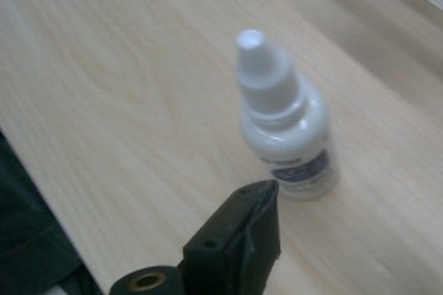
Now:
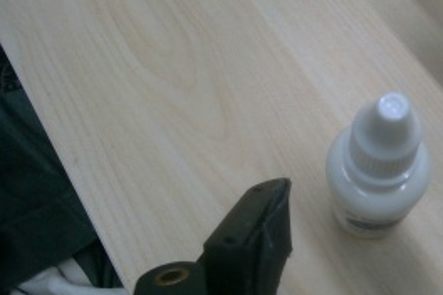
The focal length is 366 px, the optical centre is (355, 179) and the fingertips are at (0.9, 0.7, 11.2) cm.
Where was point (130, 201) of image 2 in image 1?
[93, 203]
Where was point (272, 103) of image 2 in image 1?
[214, 101]
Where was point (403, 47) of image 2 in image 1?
[325, 39]
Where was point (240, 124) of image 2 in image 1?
[187, 123]
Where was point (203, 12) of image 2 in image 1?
[149, 38]
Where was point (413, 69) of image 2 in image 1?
[335, 54]
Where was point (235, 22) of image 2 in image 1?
[177, 41]
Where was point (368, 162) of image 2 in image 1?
[257, 99]
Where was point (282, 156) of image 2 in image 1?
[227, 144]
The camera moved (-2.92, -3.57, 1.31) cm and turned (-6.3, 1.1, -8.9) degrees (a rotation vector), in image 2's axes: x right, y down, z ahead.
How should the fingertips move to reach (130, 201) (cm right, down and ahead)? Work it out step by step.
Same point in image 1: (93, 203)
Lens distortion: small
With the camera's turn undone = (93, 203) rotated by (6.3, -1.1, 8.9) degrees = (83, 121)
Shift in y = 121 - 201 = -80 px
Pixels from centre = 121 - 179 = -58 px
Depth = (focal length · move down - pixels from centre · move ahead) / shift = (366 · (-3.57) - (-58) · 1.31) / (-80) = (-1306.62 - (-75.98)) / (-80) = -1230.64 / (-80) = 15.4 cm
Right of the camera ≈ -9.6 cm
Down from the camera ≈ 1.0 cm
From the fingertips = (right, down, depth) - fingertips = (-9.6, 1.0, 15.4) - (0.9, 0.7, 11.2) = (-10.5, 0.3, 4.2) cm
Would the fingertips close on that exact spot? no
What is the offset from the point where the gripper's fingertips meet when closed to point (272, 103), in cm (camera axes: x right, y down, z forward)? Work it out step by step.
Same point in image 1: (214, 101)
Lens distortion: small
With the camera's turn undone = (214, 101) rotated by (6.3, -1.1, 8.9) degrees = (219, 34)
Shift in y = 34 - 103 = -69 px
Pixels from centre = 34 - 179 = -145 px
Depth = (focal length · move down - pixels from centre · move ahead) / shift = (366 · (-3.57) - (-145) · 1.31) / (-69) = (-1306.62 - (-189.95)) / (-69) = -1116.67 / (-69) = 16.2 cm
Right of the camera = (x - centre x) · depth / focal length = (272 - 355) · 16.2 / 366 = -3.7 cm
Down from the camera = (y - centre y) · depth / focal length = (103 - 179) · 16.2 / 366 = -3.4 cm
From the fingertips = (right, down, depth) - fingertips = (-3.7, -3.4, 16.2) - (0.9, 0.7, 11.2) = (-4.6, -4.1, 5.0) cm
Would the fingertips close on that exact spot? no
